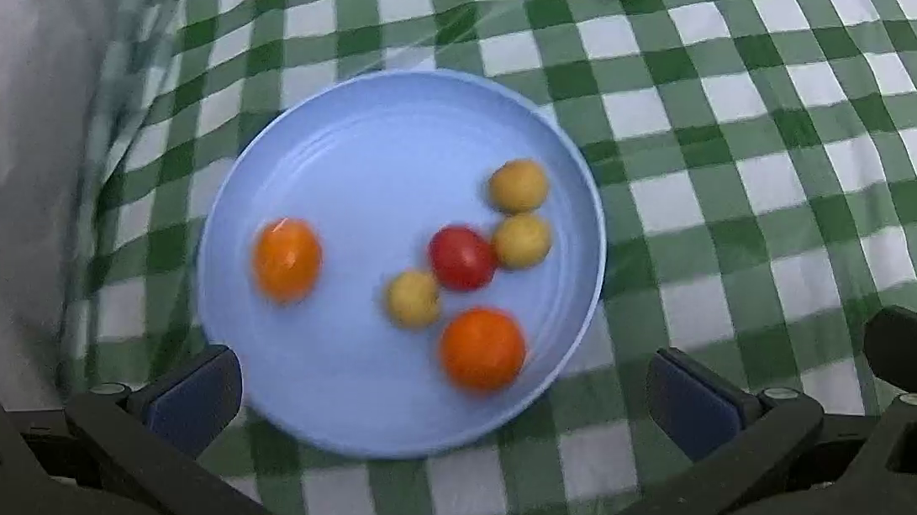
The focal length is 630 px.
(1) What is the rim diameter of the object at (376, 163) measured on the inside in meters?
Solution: 0.186 meters
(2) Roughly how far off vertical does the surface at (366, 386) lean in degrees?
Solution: 85°
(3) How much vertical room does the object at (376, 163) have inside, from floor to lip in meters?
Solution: 0.019 meters
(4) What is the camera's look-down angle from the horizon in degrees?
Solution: 69°
